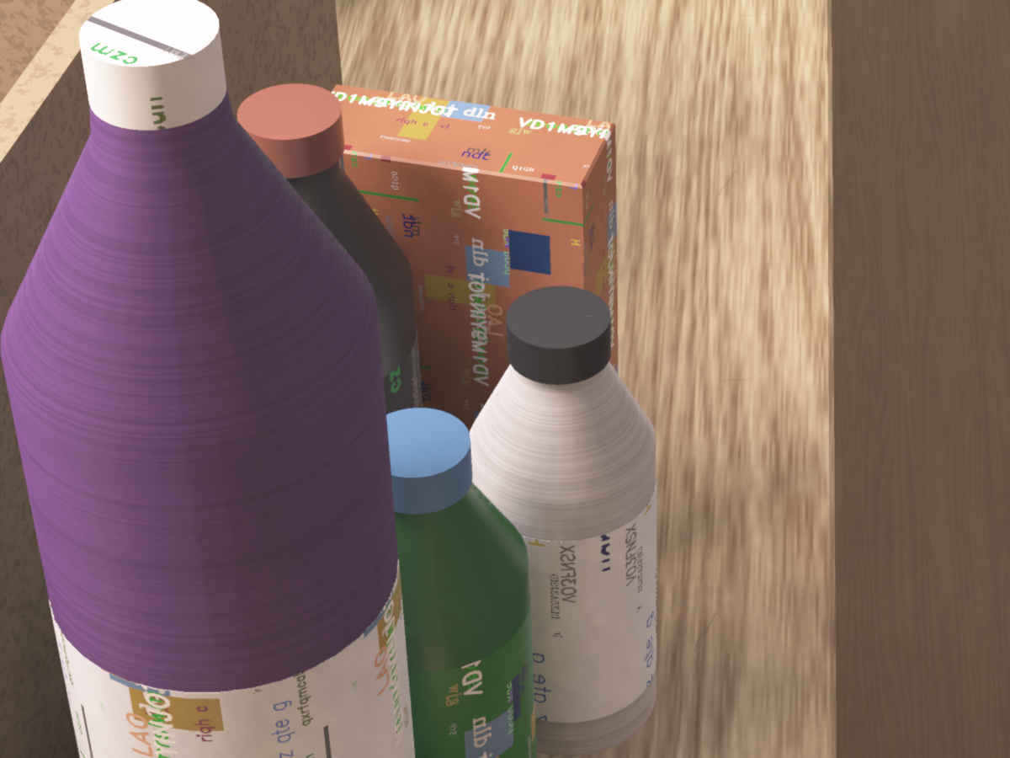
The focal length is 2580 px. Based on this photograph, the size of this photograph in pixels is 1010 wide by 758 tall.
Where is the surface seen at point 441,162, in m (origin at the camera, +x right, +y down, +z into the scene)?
(-0.019, -0.065, 0.780)

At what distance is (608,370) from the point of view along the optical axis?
748mm

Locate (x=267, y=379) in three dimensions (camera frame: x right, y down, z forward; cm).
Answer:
(-5.3, 0.0, 57.1)

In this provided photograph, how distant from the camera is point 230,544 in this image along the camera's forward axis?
0.59 metres

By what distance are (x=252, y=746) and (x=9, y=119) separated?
0.19 meters

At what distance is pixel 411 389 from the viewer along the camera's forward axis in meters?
0.79

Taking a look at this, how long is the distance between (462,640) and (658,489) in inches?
8.20

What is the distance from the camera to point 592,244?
2.594ft

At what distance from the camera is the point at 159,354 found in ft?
1.85

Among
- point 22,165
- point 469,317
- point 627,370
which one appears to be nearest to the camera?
point 22,165

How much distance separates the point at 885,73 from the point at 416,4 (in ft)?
4.56

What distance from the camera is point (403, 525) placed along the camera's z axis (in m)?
0.71

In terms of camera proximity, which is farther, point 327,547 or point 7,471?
point 7,471

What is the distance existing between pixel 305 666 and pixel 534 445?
14.4cm

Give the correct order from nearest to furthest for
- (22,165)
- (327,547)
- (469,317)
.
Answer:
(327,547) → (22,165) → (469,317)

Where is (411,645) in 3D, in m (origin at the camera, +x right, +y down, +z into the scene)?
(-0.026, 0.074, 0.713)

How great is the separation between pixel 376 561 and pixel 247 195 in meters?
0.11

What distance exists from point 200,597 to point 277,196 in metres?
0.10

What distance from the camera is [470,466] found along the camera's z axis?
27.87 inches

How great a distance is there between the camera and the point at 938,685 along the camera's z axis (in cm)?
185.1

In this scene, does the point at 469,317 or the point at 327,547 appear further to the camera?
the point at 469,317

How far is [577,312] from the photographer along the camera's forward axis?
2.427 ft
